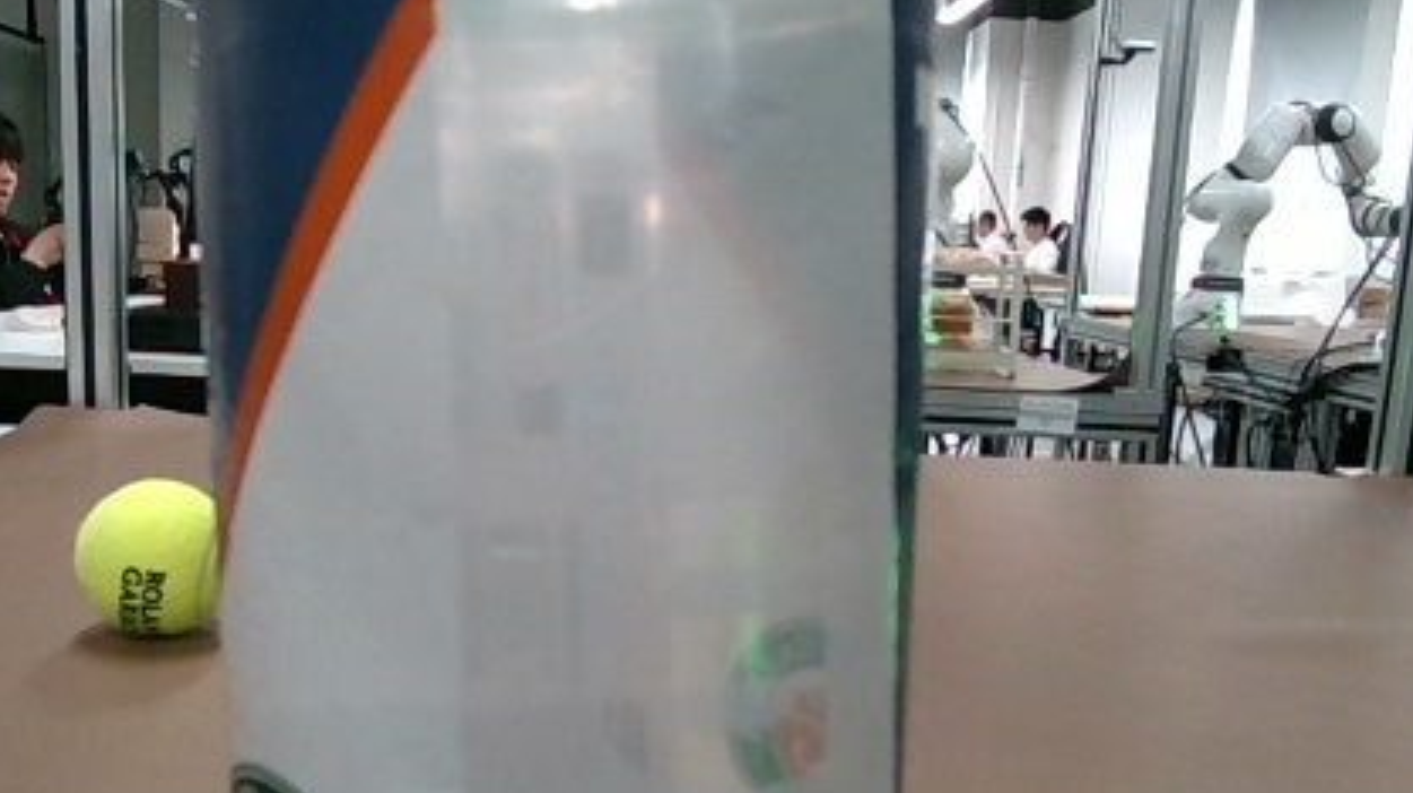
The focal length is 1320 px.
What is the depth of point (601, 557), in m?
0.10
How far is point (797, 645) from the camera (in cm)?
10.8
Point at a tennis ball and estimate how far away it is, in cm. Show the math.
Pixel: (144, 554)
Edge pixels: (147, 479), (147, 635)
Size in the image = 635 − 479 = 156 px
Actual size ≈ 6.7 cm
Distance from the camera = focal length × actual size ÷ size in the image = 1320 × 6.7 ÷ 156 = 56.7 cm
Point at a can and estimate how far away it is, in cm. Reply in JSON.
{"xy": [564, 22], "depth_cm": 9.6}
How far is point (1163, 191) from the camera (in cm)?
188.4
